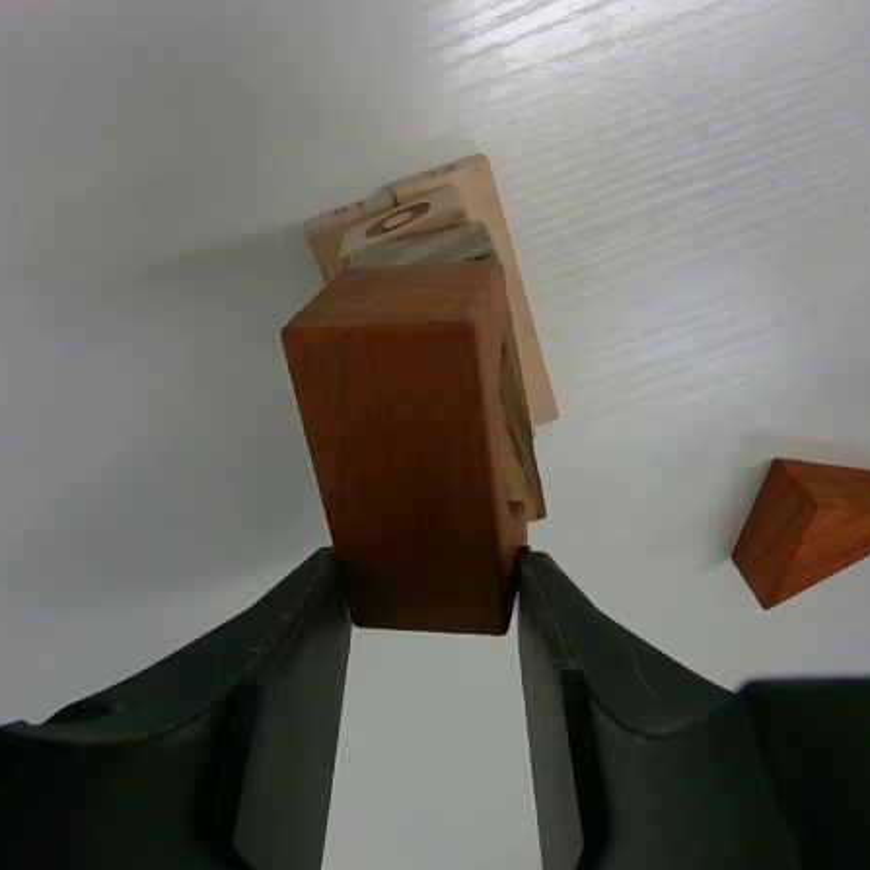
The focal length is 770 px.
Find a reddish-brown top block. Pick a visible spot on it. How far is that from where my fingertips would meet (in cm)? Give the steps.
Where the fingertips would meet: pixel (431, 563), depth ~ 14.9 cm
Reddish-brown top block: pixel (820, 516), depth ~ 22.8 cm
Forward = object depth - fingertip depth = 22.8 - 14.9 = 7.9 cm
Right of the fingertips ~ 11.3 cm
Down from the fingertips ~ -0.4 cm
Distance = sqrt(forward**2 + right**2 + down**2) = sqrt(7.9**2 + 11.3**2 + (-0.4)**2) = 13.8 cm
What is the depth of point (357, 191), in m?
0.198
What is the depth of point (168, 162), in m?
0.191
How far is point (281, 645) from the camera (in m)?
0.094
